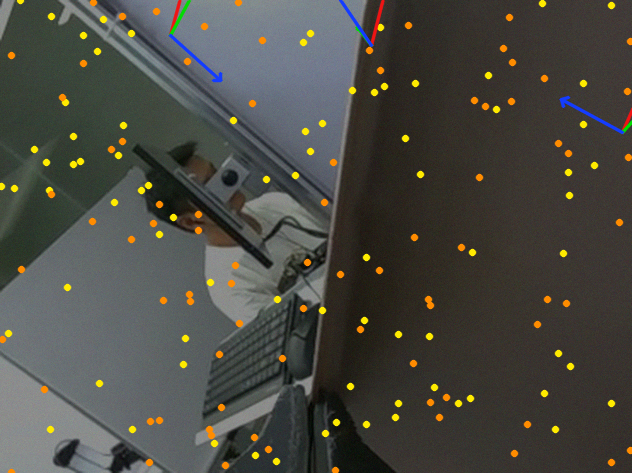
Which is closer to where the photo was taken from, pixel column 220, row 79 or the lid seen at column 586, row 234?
The lid seen at column 586, row 234

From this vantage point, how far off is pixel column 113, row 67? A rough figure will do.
291 centimetres

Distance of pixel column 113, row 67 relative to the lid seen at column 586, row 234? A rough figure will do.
300 centimetres

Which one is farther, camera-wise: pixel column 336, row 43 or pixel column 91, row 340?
Pixel column 91, row 340

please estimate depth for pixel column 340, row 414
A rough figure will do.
12 centimetres

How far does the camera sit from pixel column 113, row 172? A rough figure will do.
317 centimetres

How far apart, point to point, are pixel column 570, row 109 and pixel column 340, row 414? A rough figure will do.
7 centimetres

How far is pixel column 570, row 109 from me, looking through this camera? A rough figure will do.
13 centimetres

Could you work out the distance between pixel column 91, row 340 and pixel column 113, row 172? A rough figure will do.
115 centimetres

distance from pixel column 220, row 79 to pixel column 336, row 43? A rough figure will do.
17 centimetres

